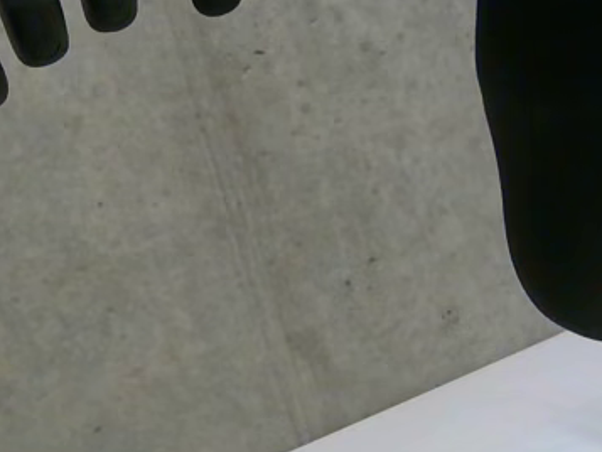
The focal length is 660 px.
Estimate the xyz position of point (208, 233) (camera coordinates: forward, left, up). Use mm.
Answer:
(697, 99, -8)

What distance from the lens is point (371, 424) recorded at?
2.410 feet

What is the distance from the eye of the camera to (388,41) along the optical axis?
0.780 meters

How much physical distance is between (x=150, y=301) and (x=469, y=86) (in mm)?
455

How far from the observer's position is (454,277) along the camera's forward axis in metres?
0.806

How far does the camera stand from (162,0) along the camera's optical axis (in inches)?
26.90

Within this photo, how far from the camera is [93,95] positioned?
0.655 m

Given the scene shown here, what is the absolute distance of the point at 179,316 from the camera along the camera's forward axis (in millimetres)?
684

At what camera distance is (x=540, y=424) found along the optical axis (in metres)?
0.628

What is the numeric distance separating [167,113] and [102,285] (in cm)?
19.1

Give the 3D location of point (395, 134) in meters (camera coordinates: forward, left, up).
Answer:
(0.781, -0.107, 0.106)

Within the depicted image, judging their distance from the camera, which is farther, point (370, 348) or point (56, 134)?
point (370, 348)

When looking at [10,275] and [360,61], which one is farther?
[360,61]

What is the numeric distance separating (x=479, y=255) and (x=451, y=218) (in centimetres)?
5.9

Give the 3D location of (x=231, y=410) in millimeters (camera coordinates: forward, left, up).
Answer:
(703, 75, -198)

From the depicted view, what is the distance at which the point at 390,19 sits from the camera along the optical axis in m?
0.781

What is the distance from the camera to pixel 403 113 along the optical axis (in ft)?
2.577

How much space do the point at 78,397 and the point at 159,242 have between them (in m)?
0.177

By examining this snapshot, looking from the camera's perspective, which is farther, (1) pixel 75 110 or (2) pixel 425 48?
(2) pixel 425 48

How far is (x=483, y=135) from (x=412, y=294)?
8.34 inches

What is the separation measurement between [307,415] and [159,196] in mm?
292
